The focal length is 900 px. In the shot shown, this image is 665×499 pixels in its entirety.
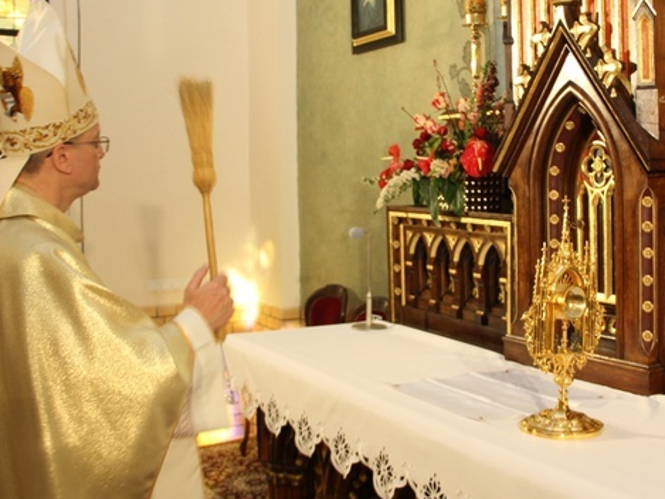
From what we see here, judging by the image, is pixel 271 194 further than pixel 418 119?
Yes

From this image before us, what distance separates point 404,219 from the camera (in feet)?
13.0

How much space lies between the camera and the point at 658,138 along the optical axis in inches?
99.5

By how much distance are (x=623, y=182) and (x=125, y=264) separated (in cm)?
494

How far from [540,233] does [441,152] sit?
0.83 m

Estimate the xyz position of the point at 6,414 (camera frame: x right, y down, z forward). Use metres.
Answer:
(-0.83, 0.42, 2.38)

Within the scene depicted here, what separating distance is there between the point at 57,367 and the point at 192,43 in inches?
200

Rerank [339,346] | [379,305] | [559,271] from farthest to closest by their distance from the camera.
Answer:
[379,305], [339,346], [559,271]

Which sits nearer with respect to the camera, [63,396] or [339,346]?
[63,396]

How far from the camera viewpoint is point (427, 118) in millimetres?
3816

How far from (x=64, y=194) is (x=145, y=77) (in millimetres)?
4489

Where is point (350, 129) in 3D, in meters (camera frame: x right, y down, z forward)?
(0.12, -0.80, 5.96)

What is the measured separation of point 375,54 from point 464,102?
2.09 metres

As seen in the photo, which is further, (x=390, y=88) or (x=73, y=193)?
(x=390, y=88)

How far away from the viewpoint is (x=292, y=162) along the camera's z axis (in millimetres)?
6739

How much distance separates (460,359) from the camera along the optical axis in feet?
10.6

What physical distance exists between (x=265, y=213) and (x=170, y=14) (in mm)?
1688

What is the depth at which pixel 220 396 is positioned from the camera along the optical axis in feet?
8.12

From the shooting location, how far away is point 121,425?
2.36 meters

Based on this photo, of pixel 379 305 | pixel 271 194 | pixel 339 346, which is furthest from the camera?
pixel 271 194

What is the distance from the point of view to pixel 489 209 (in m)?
3.51

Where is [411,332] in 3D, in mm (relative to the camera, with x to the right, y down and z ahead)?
(330, 344, 3733)

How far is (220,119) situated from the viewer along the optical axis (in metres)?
7.20
